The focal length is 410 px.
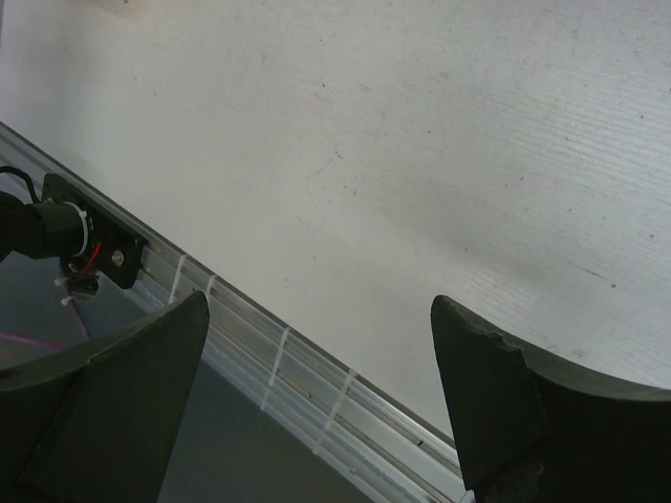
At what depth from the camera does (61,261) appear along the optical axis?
537 mm

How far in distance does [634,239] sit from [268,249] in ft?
0.893

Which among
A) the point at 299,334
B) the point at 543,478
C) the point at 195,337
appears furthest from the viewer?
the point at 299,334

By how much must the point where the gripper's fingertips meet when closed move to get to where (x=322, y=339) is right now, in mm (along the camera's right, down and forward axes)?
(-5, 54, 207)

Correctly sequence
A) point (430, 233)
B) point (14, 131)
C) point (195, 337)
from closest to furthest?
1. point (195, 337)
2. point (430, 233)
3. point (14, 131)

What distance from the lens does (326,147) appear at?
1.089 ft

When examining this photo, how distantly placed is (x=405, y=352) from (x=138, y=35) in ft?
1.362

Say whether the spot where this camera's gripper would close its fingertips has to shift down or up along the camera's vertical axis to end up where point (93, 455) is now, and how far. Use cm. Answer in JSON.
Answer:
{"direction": "down", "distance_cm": 2.3}

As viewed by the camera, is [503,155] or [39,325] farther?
[39,325]

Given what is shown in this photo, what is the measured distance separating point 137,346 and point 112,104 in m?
0.457

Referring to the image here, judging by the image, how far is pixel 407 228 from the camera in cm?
30.8

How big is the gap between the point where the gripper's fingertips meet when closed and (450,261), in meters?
0.171

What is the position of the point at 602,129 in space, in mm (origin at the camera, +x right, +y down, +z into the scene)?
(158, -76, 240)

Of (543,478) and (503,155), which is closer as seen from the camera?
(543,478)

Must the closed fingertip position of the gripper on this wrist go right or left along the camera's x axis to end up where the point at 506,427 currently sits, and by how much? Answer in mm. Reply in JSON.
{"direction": "right", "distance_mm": 42}

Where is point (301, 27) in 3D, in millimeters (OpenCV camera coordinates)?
(-28, -186, 330)

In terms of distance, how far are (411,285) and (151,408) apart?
0.761ft

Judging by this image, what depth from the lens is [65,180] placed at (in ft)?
1.694

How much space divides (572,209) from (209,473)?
1.459 ft

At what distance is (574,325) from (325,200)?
0.200m

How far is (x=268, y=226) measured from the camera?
1.215 feet

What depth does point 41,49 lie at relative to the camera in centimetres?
51.4

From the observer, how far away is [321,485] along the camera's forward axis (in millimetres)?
379

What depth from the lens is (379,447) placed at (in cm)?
34.4

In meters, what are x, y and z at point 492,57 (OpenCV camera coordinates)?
(0.102, -0.130, 0.264)

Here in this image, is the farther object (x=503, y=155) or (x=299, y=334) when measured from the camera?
(x=299, y=334)

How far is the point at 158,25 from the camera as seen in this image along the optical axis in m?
0.408
